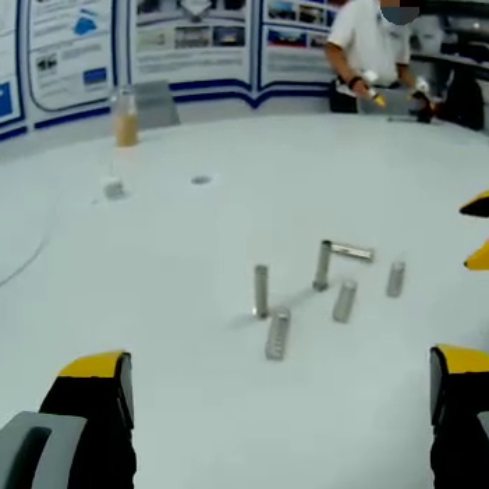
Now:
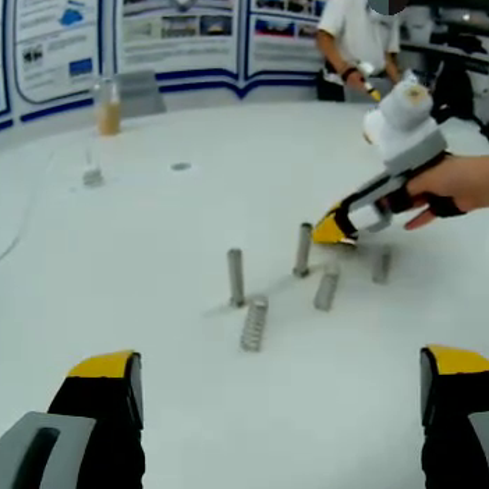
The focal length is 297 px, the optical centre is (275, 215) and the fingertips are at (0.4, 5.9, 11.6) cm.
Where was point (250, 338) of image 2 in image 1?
[273, 348]
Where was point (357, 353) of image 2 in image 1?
[372, 361]
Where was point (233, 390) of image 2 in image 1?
[256, 396]
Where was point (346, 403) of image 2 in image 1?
[361, 407]
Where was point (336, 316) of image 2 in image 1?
[353, 327]
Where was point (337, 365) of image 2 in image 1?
[354, 372]
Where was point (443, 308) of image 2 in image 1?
[452, 317]
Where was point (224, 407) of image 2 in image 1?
[248, 412]
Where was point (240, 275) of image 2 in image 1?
[265, 289]
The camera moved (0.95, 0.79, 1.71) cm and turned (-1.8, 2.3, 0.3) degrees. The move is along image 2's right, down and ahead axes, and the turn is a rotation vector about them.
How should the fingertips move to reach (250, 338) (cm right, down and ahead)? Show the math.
In image 1: (273, 348)
Lens distortion: too large to triangulate
Depth by eye ≈ 22.5 cm
Right of the camera ≈ -2.1 cm
Down from the camera ≈ 10.0 cm
Offset = (right, down, depth) - fingertips = (-2.1, 10.0, 22.5) - (0.4, 5.9, 11.6) = (-2.5, 4.1, 10.9) cm
Would closing now pinch that exact spot? no
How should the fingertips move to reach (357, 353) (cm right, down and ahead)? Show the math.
In image 1: (372, 361)
Lens distortion: too large to triangulate
Depth by eye ≈ 21.6 cm
Right of the camera ≈ 6.6 cm
Down from the camera ≈ 11.2 cm
Offset = (right, down, depth) - fingertips = (6.6, 11.2, 21.6) - (0.4, 5.9, 11.6) = (6.2, 5.3, 10.0) cm
Would closing now pinch that exact spot? no
